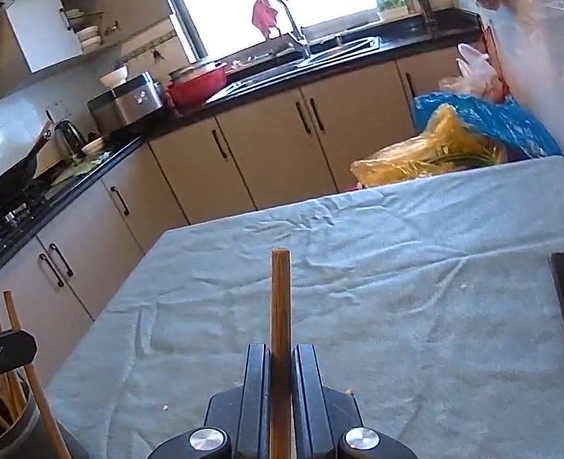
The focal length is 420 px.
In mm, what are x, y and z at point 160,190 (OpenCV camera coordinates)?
(-531, -174, 1792)

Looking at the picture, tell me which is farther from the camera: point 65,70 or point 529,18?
point 65,70

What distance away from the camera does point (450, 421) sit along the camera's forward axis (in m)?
0.272

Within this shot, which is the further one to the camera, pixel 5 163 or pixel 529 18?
pixel 5 163

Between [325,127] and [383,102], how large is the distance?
245 mm

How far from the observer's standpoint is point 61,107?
1.933 meters

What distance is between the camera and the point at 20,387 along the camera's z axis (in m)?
0.323

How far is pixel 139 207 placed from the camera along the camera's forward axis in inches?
64.52

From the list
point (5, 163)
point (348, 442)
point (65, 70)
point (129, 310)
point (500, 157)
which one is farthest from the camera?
point (65, 70)

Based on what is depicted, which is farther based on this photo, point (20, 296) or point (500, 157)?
point (20, 296)

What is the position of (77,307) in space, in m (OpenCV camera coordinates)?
(-0.669, 0.251, 1.243)

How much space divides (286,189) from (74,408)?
1394mm

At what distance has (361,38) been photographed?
1758mm

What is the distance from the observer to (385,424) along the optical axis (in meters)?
0.292

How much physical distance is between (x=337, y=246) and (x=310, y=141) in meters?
1.119

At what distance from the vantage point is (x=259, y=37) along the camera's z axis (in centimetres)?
205.0

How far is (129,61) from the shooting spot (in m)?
2.120

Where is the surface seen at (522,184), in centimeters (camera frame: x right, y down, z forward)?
(32.4, -6.3, 49.7)

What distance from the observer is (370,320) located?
0.399 metres

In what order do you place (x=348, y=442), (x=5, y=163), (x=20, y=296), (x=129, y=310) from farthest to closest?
(x=5, y=163)
(x=20, y=296)
(x=129, y=310)
(x=348, y=442)

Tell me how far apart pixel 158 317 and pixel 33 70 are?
1.491 meters

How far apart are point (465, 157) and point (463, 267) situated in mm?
568

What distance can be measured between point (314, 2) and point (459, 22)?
0.787 metres
